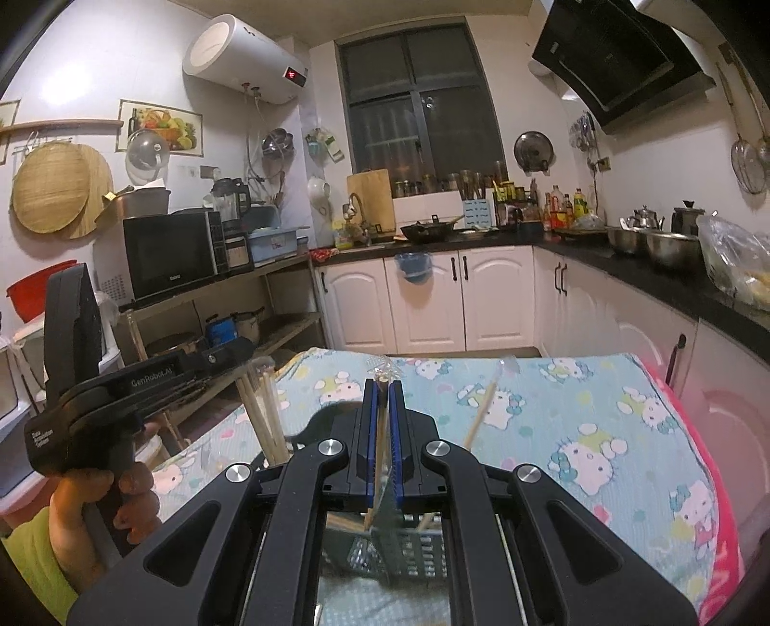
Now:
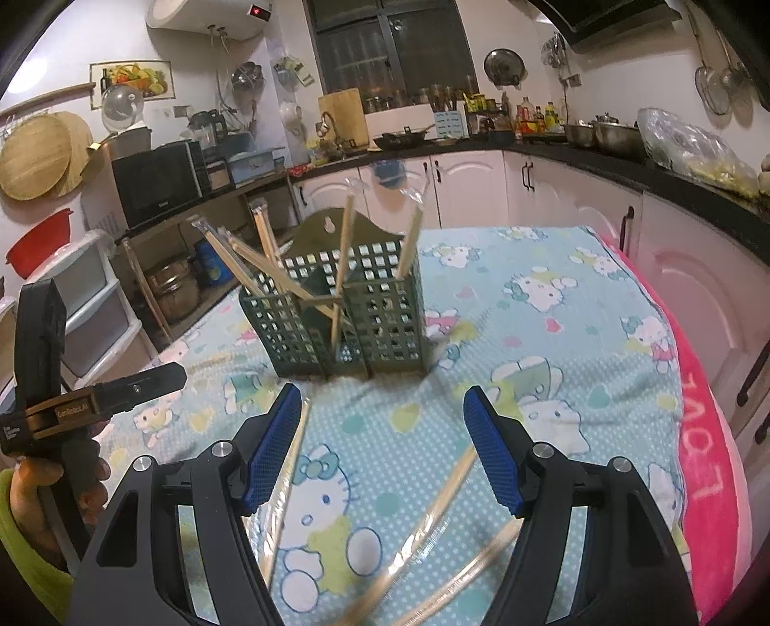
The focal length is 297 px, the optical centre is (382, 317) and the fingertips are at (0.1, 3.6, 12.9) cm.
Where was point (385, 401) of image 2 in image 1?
[409, 617]
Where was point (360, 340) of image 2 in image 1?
[383, 551]
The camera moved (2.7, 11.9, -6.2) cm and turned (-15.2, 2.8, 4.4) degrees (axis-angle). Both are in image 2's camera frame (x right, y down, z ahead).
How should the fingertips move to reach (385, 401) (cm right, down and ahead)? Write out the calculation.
Match in image 1: (409, 617)
Lens distortion: too large to triangulate
Estimated depth ≈ 26.9 cm
Right of the camera ≈ 0.3 cm
Down from the camera ≈ 7.9 cm
Offset = (right, down, depth) - fingertips = (0.3, 7.9, 26.9) - (0.1, 3.6, 12.9) = (0.2, 4.3, 14.0) cm
Is that point where the fingertips would close? no
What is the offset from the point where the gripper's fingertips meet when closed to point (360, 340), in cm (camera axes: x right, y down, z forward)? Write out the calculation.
Match in image 1: (383, 551)
Lens distortion: too large to triangulate
Estimated depth ≈ 28.1 cm
Right of the camera = (x - centre x) * depth / focal length = (360 - 382) * 28.1 / 297 = -2.1 cm
Down from the camera = (y - centre y) * depth / focal length = (340 - 317) * 28.1 / 297 = 2.2 cm
Offset = (right, down, depth) - fingertips = (-2.1, 2.2, 28.1) - (0.1, 3.6, 12.9) = (-2.2, -1.4, 15.2) cm
Is that point where the fingertips would close? no
